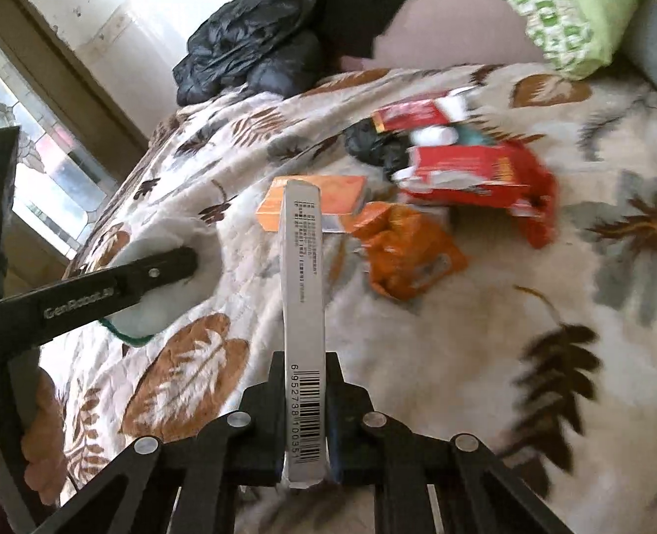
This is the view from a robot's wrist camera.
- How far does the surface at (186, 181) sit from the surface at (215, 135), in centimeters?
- 14.5 centimeters
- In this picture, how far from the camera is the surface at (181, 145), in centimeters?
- 58.2 centimeters
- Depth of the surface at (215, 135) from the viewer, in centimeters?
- 54.8 centimeters
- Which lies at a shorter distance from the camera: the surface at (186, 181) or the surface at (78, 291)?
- the surface at (78, 291)
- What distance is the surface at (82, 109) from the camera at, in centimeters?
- 73.2 centimeters
